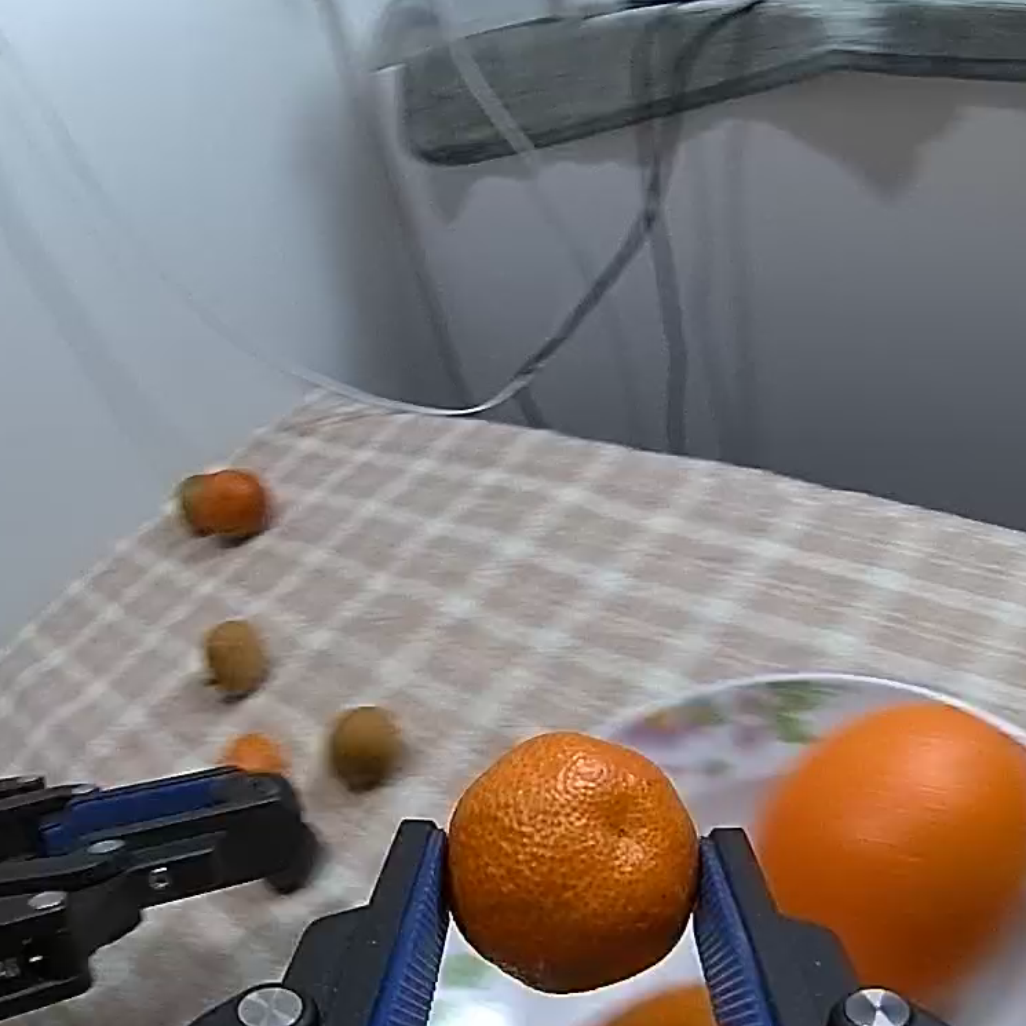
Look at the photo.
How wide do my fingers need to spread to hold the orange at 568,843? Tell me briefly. Around 35 mm across.
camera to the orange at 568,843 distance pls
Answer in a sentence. Its depth is about 111 mm.
